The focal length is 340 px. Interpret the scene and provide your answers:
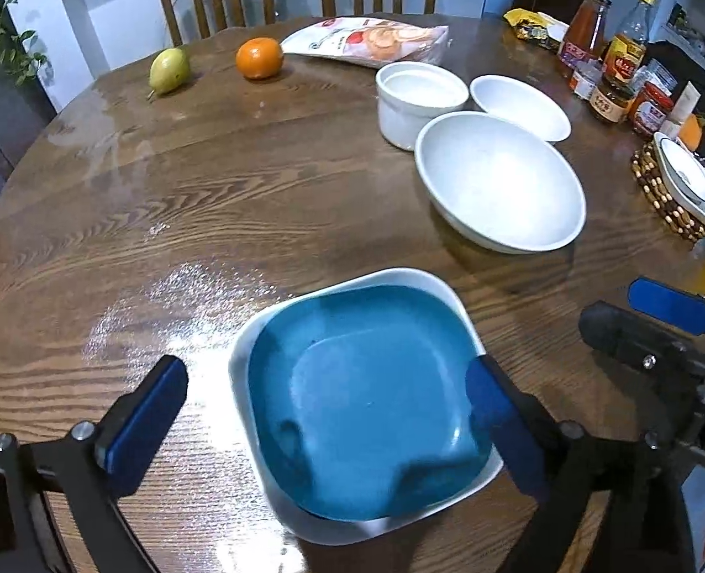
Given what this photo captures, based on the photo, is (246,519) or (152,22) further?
(152,22)

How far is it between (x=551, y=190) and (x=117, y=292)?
1.213ft

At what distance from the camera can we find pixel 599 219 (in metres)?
0.28

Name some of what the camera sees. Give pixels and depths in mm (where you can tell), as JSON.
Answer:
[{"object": "smaller white bowl", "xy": [521, 105], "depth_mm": 319}, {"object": "round wooden table", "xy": [163, 232], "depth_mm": 252}, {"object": "white ramekin", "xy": [417, 100]}, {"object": "large white bowl", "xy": [498, 180], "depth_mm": 274}, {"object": "blue square plate", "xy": [368, 415], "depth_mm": 185}, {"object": "white-rimmed square dish", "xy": [241, 365], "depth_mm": 179}]

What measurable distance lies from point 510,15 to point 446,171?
0.60 m

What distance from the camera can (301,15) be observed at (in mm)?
1047

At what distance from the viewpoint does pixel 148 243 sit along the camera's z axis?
24.7 cm

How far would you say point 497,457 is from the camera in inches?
6.48

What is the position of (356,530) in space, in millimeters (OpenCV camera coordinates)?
(4, 130, 147)

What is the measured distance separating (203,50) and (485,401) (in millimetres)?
595

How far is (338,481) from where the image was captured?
164mm

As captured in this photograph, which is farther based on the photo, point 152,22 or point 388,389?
point 152,22

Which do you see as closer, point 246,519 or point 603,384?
point 246,519

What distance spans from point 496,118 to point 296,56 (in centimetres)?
30.4

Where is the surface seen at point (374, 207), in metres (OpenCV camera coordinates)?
(0.018, -0.064, 0.270)

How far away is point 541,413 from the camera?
77mm

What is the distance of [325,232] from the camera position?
0.26 metres

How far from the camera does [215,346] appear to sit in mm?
213
